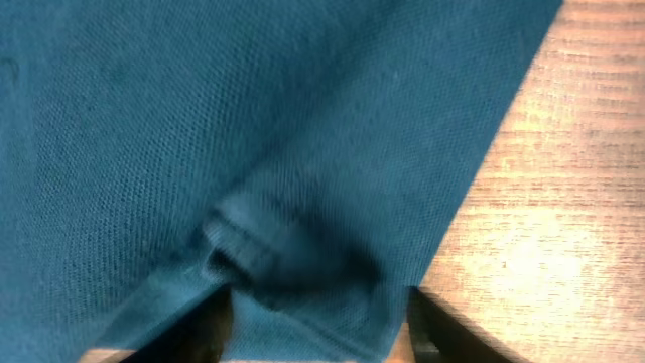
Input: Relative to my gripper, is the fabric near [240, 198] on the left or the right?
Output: Left
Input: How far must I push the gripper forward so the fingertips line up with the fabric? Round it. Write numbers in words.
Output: Two centimetres
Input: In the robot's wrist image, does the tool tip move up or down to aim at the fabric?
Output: Up
